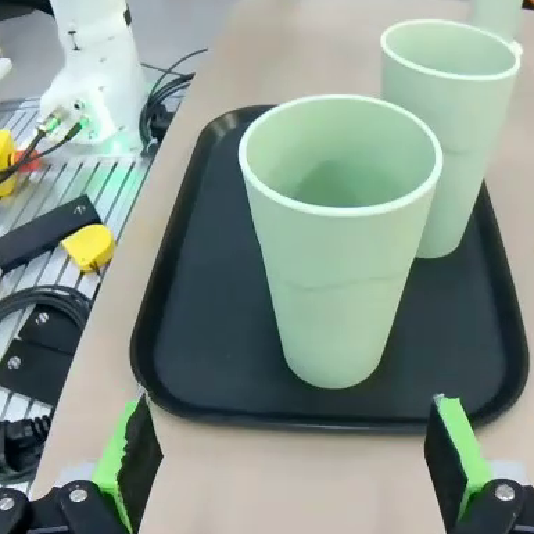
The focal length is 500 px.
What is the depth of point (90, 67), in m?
0.66
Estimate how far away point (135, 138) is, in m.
0.73
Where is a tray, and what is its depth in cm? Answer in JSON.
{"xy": [204, 348], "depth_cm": 33.0}
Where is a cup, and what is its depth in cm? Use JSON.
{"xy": [340, 168], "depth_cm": 25.8}
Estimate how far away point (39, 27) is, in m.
3.22
